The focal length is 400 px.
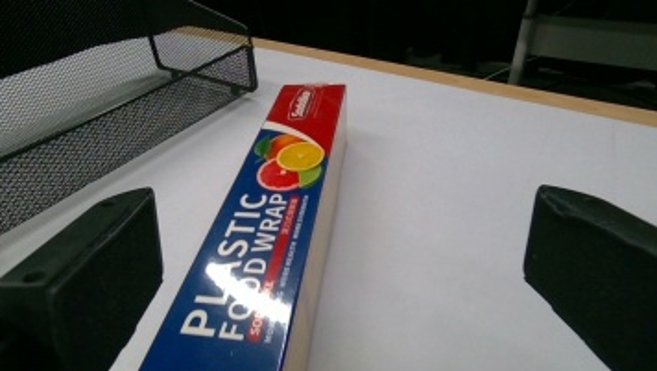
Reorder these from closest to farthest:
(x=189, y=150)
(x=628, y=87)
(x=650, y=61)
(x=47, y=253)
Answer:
(x=47, y=253) < (x=189, y=150) < (x=650, y=61) < (x=628, y=87)

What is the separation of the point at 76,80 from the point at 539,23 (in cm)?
156.2

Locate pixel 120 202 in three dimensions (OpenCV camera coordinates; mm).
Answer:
(-43, 3, 80)

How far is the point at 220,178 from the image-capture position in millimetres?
323

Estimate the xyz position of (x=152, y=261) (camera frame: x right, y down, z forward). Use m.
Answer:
(-0.037, 0.016, 0.084)

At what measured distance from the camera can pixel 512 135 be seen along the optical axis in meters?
0.36

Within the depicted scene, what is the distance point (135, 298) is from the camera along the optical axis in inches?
3.05

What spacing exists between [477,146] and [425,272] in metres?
0.15

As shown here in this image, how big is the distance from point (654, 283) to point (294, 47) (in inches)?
23.25

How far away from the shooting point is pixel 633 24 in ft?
4.59

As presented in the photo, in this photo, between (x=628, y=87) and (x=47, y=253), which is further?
(x=628, y=87)

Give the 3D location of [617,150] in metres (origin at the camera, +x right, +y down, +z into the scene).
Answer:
(0.233, -0.029, 0.335)

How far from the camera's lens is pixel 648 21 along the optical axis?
1392mm

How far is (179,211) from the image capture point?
0.958ft

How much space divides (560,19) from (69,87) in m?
1.59

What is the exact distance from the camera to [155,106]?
1.081ft

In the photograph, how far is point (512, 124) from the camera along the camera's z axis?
0.37 meters

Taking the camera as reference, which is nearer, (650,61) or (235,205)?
(235,205)

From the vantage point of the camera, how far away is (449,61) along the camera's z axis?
6.540 ft

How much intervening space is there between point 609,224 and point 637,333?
1.8 centimetres

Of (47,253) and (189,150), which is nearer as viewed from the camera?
(47,253)

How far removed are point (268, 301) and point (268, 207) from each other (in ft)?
0.19

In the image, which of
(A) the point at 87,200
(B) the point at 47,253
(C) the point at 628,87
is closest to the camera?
(B) the point at 47,253
